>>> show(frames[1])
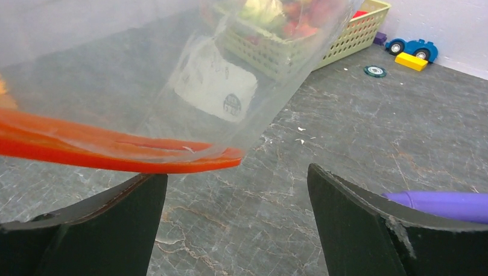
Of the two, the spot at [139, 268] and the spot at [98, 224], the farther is the spot at [139, 268].
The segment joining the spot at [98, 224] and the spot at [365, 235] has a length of 8.3 cm.
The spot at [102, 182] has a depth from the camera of 29.8 cm.
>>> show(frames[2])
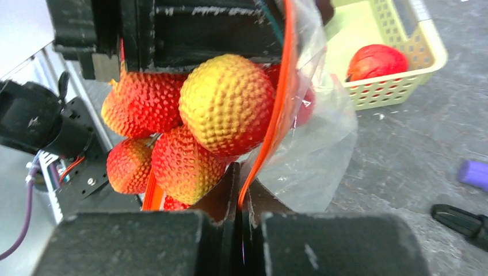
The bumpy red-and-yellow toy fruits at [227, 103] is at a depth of 9.0 cm.
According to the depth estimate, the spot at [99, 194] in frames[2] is 38.0 cm from the camera.
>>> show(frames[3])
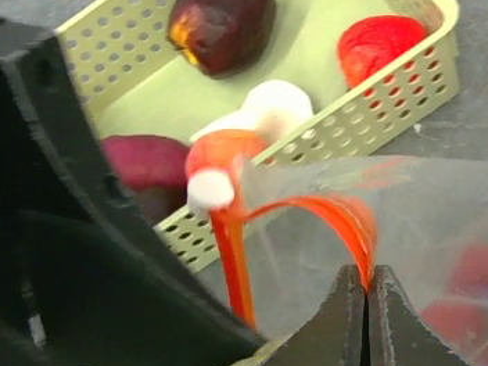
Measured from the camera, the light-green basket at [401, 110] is 38.8 cm away.
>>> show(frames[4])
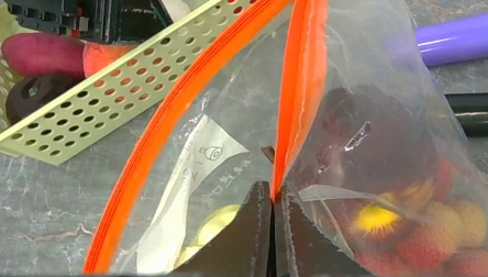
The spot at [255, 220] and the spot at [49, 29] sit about 27.5 cm from each other.
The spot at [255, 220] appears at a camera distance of 10.8 cm.
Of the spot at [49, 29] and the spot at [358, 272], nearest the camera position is the spot at [358, 272].
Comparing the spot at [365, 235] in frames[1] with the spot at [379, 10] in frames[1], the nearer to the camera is the spot at [365, 235] in frames[1].
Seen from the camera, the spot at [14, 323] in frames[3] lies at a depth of 17.5 cm.
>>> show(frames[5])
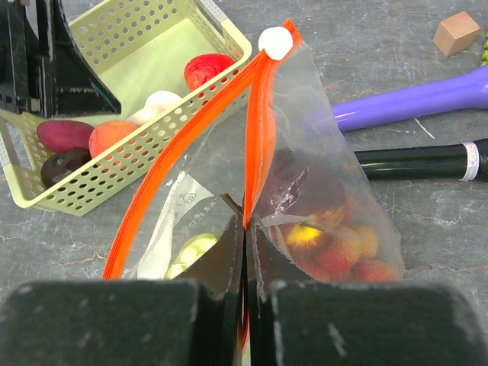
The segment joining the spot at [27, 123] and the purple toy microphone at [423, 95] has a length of 48.1 cm.
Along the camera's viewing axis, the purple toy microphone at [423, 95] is 33.9 cm out.
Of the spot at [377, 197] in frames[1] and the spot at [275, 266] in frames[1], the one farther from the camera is the spot at [275, 266] in frames[1].
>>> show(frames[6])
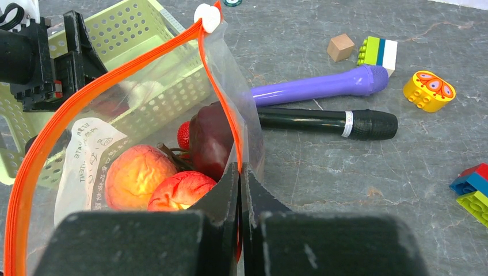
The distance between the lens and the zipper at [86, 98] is 15.4 cm.
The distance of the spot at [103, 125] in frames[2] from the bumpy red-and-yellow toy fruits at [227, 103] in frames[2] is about 42.0 cm.
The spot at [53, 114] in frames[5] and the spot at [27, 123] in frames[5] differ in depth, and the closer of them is the spot at [53, 114] in frames[5].
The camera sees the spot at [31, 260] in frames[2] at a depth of 36.6 cm.
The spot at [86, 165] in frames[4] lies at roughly 42.4 cm from the camera.
